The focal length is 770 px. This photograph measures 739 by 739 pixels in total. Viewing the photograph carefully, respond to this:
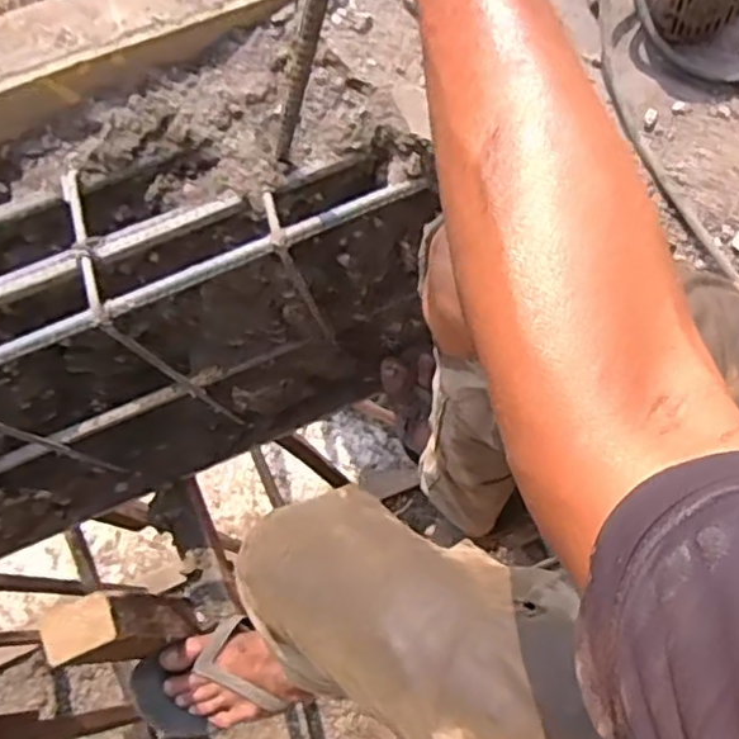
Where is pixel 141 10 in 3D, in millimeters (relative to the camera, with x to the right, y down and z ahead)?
(-175, -280, 685)

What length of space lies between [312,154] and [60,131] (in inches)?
8.24

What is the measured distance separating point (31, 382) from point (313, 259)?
309mm

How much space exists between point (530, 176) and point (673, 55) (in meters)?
0.474

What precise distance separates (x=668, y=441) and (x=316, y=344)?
0.653 m

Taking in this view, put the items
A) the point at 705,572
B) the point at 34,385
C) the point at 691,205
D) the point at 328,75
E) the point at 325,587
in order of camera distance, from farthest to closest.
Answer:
1. the point at 34,385
2. the point at 328,75
3. the point at 691,205
4. the point at 325,587
5. the point at 705,572

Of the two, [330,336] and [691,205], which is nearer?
[691,205]

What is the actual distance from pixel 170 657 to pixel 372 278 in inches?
18.46

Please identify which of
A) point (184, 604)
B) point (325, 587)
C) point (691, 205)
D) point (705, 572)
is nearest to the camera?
point (705, 572)

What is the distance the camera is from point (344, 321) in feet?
2.677

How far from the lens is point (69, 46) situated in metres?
0.687

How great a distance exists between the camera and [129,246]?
2.226ft

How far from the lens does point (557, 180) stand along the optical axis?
0.246 meters

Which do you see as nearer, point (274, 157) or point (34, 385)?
point (274, 157)

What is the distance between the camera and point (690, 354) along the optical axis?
23.9 cm

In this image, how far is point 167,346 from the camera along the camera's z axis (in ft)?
2.774

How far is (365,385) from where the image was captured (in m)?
0.967

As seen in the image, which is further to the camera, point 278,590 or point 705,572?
point 278,590

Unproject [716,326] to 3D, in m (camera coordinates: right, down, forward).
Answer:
(0.201, -0.026, 0.427)

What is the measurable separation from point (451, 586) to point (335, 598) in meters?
0.077

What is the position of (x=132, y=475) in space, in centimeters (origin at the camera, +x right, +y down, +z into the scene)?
(-27.7, 13.1, 95.4)

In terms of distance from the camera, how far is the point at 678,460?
0.654 ft

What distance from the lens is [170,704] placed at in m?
0.836
